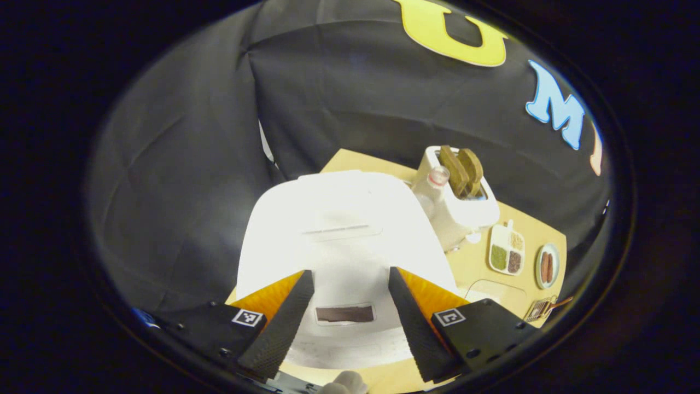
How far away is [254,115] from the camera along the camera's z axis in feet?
1.401

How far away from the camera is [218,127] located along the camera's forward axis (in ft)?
1.258

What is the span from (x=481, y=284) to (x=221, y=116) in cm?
85.9

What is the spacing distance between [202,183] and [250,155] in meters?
0.209

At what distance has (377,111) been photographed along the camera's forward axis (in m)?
0.333

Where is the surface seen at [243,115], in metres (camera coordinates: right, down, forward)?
(-0.348, -0.308, 0.432)

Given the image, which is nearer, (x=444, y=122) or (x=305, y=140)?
(x=444, y=122)

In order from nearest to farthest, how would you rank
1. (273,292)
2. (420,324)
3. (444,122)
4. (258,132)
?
(420,324) < (273,292) < (444,122) < (258,132)

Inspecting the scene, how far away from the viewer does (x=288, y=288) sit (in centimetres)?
10.5

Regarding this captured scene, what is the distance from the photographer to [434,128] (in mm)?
318

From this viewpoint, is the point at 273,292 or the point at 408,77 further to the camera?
the point at 408,77

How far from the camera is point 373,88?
29.1 cm

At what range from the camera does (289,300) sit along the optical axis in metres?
0.089

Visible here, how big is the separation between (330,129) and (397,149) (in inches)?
6.95

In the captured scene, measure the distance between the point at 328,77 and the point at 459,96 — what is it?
0.908 ft

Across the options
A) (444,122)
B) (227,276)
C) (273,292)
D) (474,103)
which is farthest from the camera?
(227,276)

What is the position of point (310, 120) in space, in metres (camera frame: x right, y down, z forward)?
(-0.100, -0.231, 0.402)

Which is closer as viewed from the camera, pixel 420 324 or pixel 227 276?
pixel 420 324

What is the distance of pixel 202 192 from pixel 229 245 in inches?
12.21

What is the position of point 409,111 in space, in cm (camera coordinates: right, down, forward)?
(12.6, -20.7, 30.7)

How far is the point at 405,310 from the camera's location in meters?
0.090

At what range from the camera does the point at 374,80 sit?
27.4 centimetres

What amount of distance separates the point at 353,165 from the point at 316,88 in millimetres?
245
